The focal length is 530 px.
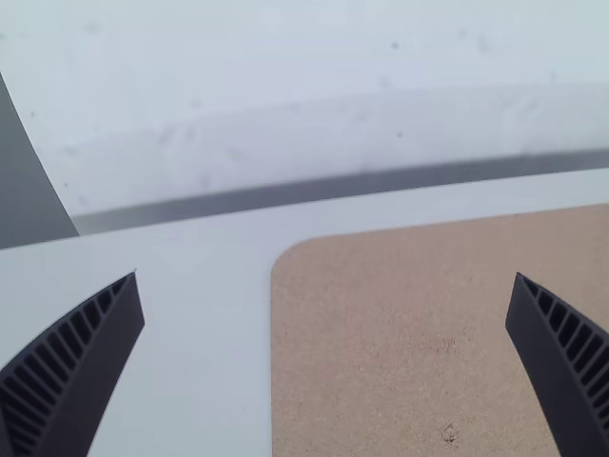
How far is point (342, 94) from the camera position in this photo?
70.1cm

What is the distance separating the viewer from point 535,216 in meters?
0.440

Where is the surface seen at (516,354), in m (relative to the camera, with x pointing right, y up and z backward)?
(0.138, -0.086, -0.357)

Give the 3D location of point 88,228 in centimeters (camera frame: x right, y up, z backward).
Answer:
(-43.9, 1.8, -87.1)

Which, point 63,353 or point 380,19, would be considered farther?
point 380,19

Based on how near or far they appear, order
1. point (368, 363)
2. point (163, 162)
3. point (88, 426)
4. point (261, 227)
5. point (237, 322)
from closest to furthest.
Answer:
point (88, 426) → point (368, 363) → point (237, 322) → point (261, 227) → point (163, 162)

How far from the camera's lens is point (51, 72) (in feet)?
2.071

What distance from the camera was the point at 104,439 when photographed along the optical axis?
34.3cm

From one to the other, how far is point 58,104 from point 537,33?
0.705 meters

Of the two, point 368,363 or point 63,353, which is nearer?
point 63,353

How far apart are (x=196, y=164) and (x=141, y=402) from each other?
0.483 metres

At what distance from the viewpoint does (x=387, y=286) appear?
0.411 m

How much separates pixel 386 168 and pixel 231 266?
16.48 inches

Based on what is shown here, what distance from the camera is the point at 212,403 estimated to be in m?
0.360

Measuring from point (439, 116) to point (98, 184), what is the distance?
1.819 ft

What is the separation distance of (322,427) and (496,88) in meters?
0.553

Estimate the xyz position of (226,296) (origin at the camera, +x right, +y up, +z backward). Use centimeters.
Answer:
(-8.3, -4.8, -42.2)

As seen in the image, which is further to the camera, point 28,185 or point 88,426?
point 28,185

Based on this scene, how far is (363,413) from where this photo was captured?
342 millimetres

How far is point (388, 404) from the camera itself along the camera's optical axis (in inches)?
13.59

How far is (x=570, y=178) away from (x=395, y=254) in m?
0.201

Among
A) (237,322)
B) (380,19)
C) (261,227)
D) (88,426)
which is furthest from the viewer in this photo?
(380,19)

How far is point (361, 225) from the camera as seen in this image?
45.7 centimetres
